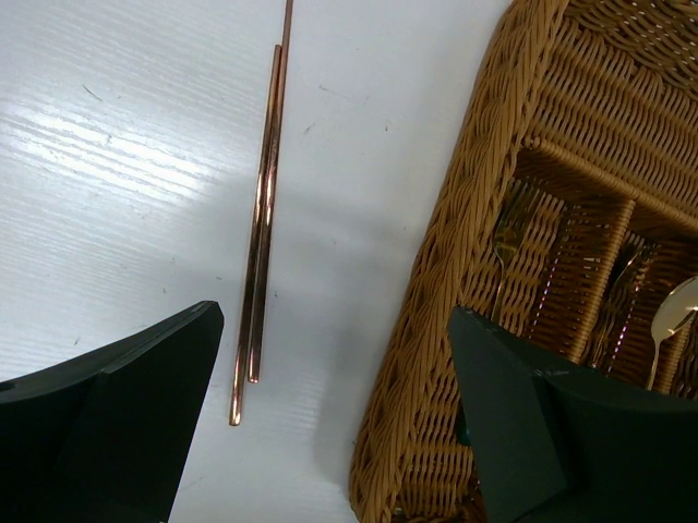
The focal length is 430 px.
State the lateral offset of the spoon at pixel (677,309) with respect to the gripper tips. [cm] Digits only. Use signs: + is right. 23.2
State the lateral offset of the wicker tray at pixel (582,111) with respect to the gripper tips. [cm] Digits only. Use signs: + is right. 17.3
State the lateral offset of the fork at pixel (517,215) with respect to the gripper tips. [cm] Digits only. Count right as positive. 12.2
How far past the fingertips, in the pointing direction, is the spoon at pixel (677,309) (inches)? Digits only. 3.2
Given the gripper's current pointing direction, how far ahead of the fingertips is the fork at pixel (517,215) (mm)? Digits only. 135
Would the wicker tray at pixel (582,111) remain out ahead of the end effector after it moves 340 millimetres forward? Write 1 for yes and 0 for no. 0
